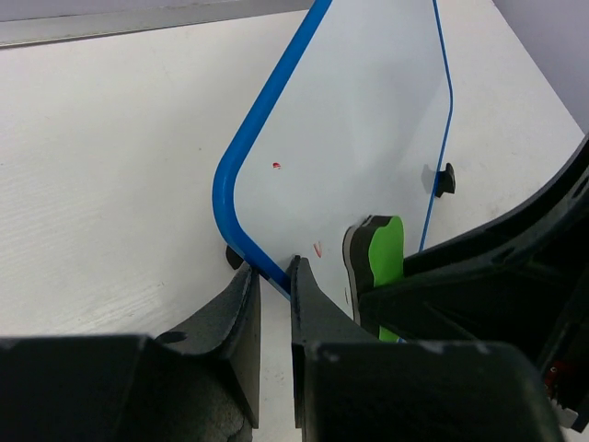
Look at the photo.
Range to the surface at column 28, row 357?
Roughly 3.4 centimeters.
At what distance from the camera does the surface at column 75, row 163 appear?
Roughly 23.6 centimeters.
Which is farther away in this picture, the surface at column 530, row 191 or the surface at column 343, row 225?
The surface at column 530, row 191.
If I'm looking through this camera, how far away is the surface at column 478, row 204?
Roughly 38.1 centimeters.
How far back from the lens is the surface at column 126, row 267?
Roughly 22.9 centimeters.
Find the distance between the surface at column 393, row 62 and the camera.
Roughly 23.2 centimeters.
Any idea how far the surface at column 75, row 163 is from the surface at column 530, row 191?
Roughly 46.5 centimeters.
